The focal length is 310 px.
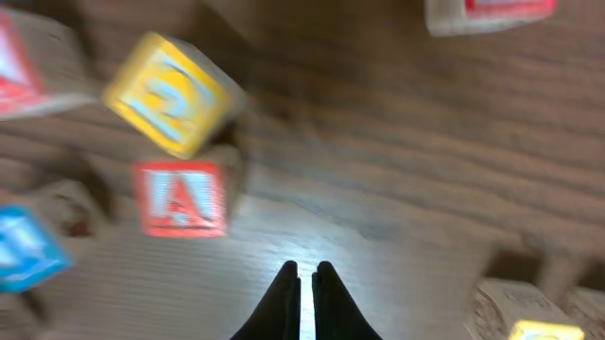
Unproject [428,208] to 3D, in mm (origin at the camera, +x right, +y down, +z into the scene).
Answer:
(59, 18, 147)

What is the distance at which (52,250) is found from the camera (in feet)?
0.39

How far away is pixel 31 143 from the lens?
137mm

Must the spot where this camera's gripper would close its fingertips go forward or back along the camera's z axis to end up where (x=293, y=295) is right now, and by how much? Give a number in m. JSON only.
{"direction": "back", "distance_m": 0.023}

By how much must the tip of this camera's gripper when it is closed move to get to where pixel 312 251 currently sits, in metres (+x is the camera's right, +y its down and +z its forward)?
(0.005, 0.007, 0.058)

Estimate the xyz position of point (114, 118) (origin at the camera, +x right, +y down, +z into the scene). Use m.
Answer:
(-0.084, -0.023, 0.134)

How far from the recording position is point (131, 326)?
0.17 m

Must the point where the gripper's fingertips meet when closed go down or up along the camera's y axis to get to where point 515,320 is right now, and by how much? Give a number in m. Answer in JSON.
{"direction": "down", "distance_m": 0.032}

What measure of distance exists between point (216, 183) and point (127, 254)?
8.1 cm

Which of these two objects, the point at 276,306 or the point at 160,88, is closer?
the point at 276,306

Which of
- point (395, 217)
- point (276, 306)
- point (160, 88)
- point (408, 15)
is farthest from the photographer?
point (395, 217)

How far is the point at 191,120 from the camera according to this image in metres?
0.10

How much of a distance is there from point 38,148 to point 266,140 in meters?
0.10

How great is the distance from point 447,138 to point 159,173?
0.395 feet

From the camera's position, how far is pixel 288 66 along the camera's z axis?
0.423 feet

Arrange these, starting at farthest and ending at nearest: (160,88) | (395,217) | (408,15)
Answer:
1. (395,217)
2. (408,15)
3. (160,88)

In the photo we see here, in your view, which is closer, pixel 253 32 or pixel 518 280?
pixel 253 32

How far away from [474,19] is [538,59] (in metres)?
0.05

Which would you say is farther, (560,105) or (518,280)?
(518,280)

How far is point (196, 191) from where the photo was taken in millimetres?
111

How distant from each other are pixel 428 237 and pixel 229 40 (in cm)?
12.9

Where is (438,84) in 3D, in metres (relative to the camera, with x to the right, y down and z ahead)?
(0.057, -0.037, 0.131)

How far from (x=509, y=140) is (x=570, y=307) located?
3.93 inches

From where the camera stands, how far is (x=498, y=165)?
0.462ft

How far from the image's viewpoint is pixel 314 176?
0.14 meters

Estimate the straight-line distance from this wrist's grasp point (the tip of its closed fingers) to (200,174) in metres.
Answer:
0.05

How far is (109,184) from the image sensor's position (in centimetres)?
14.3
